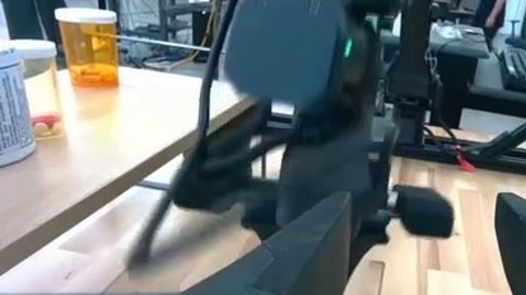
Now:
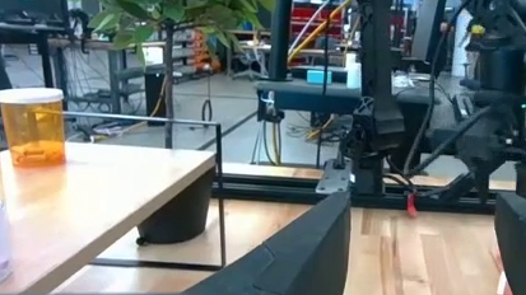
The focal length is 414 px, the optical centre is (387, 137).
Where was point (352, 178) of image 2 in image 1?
[392, 127]
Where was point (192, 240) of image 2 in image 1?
hidden
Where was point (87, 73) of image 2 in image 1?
[138, 6]
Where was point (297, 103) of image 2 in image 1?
hidden
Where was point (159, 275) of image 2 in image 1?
hidden
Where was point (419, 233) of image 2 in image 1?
[457, 187]
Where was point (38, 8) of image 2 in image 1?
out of view
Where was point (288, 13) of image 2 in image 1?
out of view
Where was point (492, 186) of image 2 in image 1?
out of view
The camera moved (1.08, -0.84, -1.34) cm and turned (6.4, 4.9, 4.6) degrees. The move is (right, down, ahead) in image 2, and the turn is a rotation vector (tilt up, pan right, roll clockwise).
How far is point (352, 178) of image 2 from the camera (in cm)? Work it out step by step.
In image 1: (392, 127)
Lens distortion: small
With the camera's turn undone = (392, 127) rotated by (-6.4, -4.9, -4.6) degrees = (358, 174)
Shift in x = 358 - 352 = 6 px, too small to triangulate
Depth ≈ 72.9 cm
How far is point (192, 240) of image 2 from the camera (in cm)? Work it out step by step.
In image 1: hidden, so can't triangulate
Depth ≈ 54.5 cm
